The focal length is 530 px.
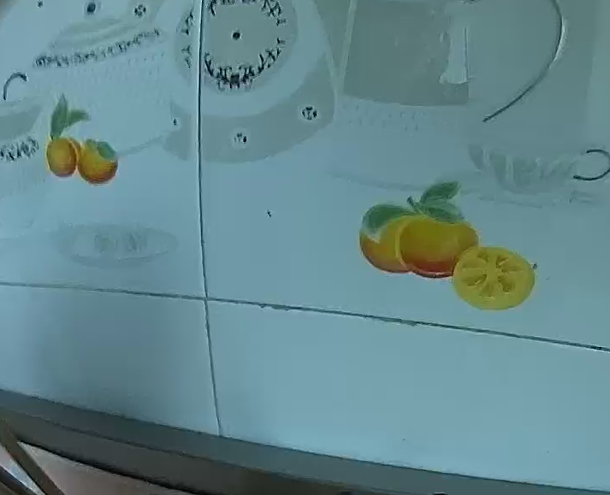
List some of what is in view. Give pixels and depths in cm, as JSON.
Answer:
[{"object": "tiled wall", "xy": [473, 395], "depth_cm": 30.3}]

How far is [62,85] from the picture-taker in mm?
325

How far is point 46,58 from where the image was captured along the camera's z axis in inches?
12.72

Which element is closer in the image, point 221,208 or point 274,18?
point 274,18

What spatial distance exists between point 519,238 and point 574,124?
7.0cm

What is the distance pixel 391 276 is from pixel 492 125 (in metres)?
0.102

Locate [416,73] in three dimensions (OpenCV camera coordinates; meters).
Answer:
(0.054, -0.093, 0.263)

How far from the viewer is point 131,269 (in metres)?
0.350

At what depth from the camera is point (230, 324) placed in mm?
338

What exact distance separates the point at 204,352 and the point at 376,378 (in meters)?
0.119

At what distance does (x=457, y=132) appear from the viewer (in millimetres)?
265

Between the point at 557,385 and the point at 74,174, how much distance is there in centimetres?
34.4

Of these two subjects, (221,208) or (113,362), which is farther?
(113,362)

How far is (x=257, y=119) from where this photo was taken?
11.63 inches

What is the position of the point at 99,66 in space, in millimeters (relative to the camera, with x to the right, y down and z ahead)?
(-134, -124, 313)

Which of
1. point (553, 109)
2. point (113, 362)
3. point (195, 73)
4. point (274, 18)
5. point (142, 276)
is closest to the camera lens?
point (553, 109)

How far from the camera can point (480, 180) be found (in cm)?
26.9

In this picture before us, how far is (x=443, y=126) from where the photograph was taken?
0.267m
